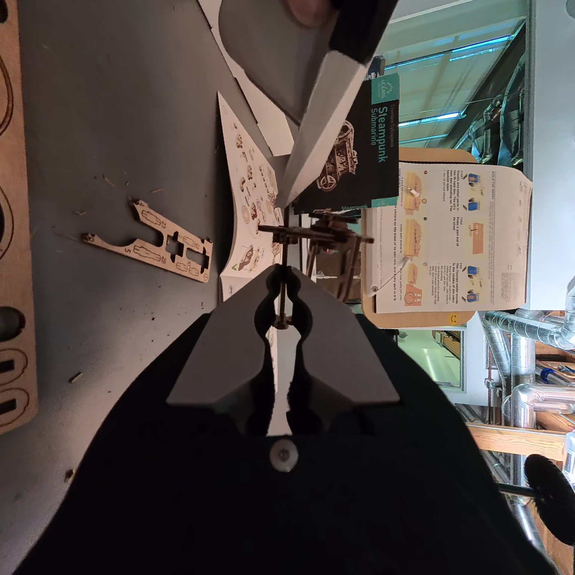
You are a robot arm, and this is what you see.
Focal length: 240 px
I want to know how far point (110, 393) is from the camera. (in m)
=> Approximately 0.108 m.
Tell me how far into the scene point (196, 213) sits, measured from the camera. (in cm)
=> Maybe 16.8 cm.
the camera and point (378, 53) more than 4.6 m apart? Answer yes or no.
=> no
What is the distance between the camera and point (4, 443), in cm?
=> It's roughly 7.5 cm from the lens.
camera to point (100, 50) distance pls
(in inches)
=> Point (100, 50) sits about 4.1 in away.
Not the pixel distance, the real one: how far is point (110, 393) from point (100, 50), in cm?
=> My estimate is 15.0 cm.
